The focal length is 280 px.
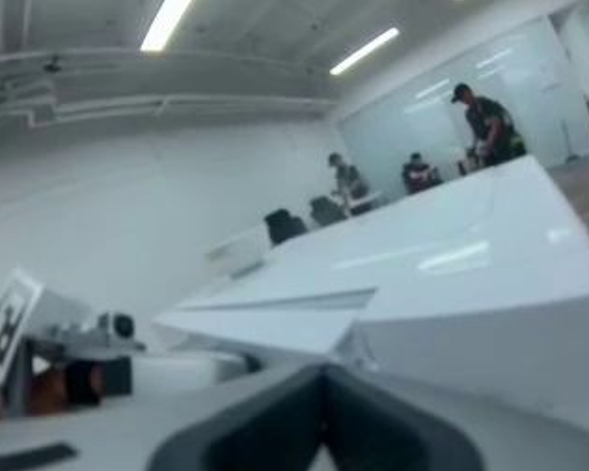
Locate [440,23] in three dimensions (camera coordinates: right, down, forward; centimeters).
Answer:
(239.5, -361.6, 365.5)

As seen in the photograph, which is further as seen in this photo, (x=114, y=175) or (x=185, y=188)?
(x=185, y=188)

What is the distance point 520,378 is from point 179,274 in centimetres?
330.9

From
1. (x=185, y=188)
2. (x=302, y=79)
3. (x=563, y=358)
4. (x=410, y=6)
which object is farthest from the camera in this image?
(x=302, y=79)

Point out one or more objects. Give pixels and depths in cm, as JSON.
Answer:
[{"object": "microwave", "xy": [465, 283], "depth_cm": 9.9}]

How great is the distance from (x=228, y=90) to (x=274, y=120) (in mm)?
1128

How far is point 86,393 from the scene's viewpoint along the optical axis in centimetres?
11.9

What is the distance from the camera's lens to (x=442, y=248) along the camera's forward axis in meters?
0.145

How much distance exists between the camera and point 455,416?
0.057m

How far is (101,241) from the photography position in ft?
8.562

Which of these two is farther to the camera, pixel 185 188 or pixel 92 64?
pixel 185 188

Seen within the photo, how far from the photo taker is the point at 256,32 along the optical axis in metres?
3.732

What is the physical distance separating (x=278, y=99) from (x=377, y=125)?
2.009m

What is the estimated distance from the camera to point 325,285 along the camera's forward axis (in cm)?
18.3

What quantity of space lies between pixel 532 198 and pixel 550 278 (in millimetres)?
103

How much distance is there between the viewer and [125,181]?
2.901 m

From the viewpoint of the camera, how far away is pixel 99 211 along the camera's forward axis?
8.719 feet

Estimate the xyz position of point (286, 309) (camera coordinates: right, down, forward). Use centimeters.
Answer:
(-0.6, 5.2, 19.3)
